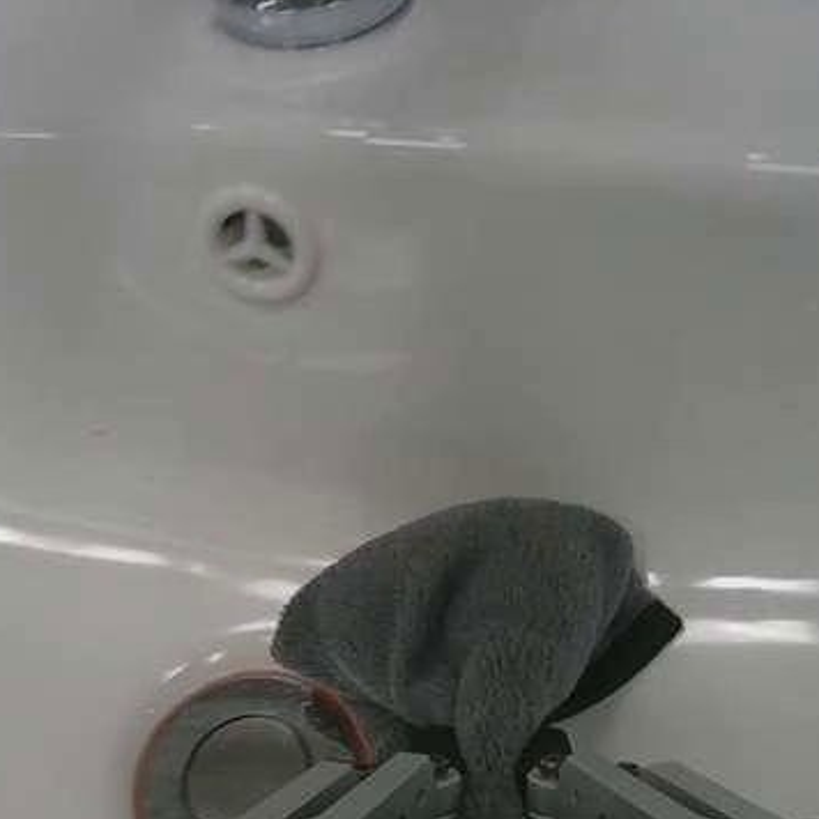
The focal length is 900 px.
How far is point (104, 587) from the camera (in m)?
0.26
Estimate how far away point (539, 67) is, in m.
0.20
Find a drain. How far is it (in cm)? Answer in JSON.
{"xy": [261, 249], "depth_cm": 21.2}
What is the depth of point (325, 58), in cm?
20.1
